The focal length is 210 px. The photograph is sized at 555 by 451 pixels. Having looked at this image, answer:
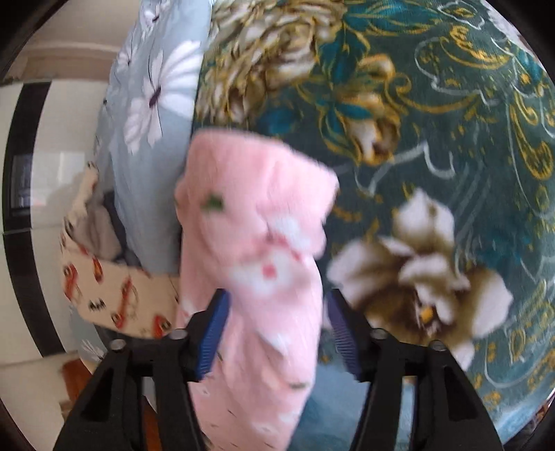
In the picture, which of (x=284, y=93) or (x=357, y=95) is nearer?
(x=357, y=95)

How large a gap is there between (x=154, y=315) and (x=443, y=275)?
392mm

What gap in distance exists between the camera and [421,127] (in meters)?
0.11

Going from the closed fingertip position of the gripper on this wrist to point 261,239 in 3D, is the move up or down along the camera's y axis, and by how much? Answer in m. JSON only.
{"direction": "up", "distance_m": 0.036}

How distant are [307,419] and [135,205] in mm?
411

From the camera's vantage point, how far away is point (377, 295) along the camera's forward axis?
150mm

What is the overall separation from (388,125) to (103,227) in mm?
520

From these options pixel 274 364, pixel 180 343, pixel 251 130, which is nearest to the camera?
pixel 180 343

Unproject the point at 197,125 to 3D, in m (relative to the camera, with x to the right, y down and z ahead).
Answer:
(-0.114, -0.160, 0.257)

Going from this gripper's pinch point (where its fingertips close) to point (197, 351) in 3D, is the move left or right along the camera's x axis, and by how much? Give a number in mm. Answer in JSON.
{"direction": "left", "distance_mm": 32}

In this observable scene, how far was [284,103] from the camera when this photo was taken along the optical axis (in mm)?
176

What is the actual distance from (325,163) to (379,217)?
6.1 cm

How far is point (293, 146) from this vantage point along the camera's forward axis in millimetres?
178

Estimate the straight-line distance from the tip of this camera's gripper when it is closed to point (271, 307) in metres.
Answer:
0.01

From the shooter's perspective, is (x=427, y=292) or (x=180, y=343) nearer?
(x=180, y=343)

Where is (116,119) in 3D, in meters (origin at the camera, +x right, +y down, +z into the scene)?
(-0.438, -0.325, 0.389)

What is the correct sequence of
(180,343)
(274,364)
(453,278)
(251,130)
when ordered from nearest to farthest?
(180,343), (453,278), (274,364), (251,130)

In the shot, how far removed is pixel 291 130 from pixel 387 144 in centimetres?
8.7

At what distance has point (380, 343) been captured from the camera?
0.228 feet

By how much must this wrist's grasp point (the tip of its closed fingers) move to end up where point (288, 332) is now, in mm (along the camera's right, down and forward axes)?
(6, 27, 8)

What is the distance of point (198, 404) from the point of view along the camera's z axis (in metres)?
0.32

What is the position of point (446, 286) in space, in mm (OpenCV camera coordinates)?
(124, 34, 118)

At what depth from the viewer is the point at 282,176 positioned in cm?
11.5

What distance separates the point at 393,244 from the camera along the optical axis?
0.14 metres

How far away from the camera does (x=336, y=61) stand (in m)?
0.14

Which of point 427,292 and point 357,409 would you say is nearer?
point 427,292

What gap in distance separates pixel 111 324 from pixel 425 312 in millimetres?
485
